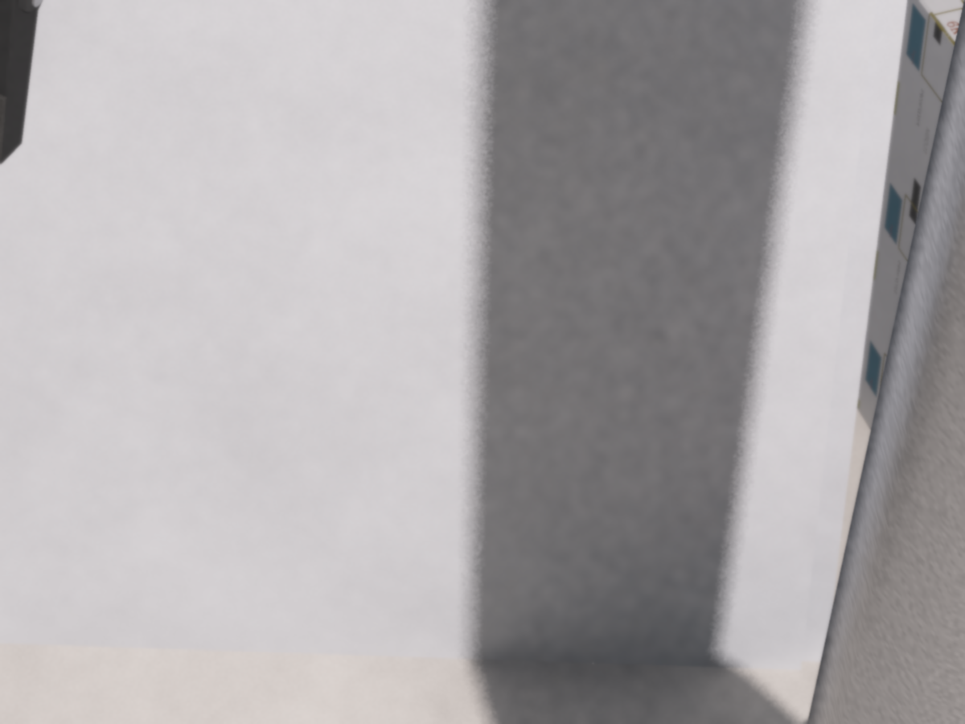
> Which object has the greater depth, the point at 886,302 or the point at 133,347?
the point at 886,302
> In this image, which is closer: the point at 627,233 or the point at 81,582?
the point at 627,233
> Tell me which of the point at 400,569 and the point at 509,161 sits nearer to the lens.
the point at 509,161
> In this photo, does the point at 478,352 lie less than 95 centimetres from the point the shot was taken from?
yes
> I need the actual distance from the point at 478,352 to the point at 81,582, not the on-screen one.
approx. 16.4 centimetres
